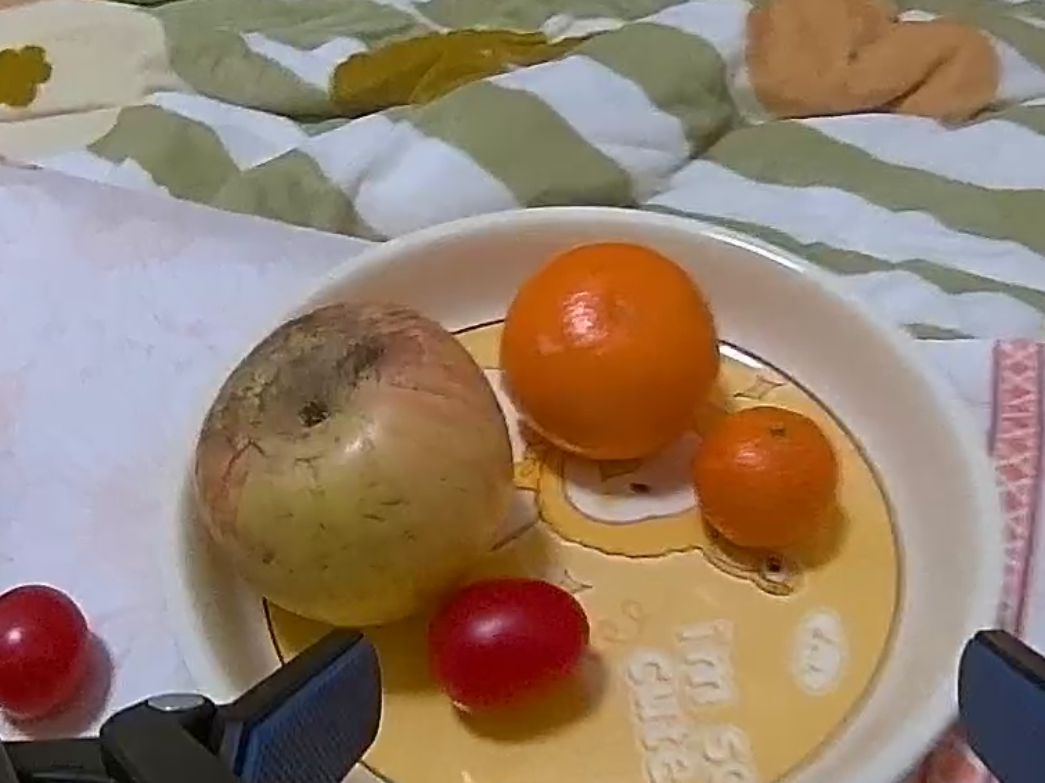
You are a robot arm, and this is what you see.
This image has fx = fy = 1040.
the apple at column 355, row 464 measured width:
3 in
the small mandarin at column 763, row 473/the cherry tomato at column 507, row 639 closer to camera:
The cherry tomato
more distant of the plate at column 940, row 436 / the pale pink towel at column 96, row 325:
The pale pink towel
